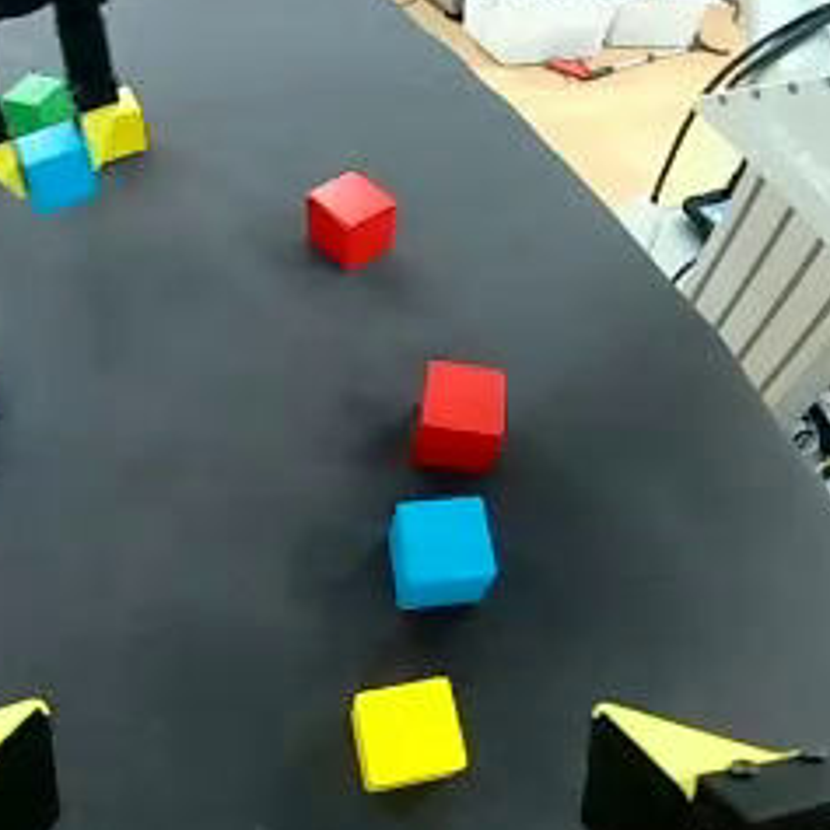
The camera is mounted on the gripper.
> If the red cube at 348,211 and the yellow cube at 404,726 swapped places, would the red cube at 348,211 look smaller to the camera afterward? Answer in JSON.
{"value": "no"}
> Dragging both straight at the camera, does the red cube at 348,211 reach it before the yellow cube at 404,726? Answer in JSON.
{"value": "no"}
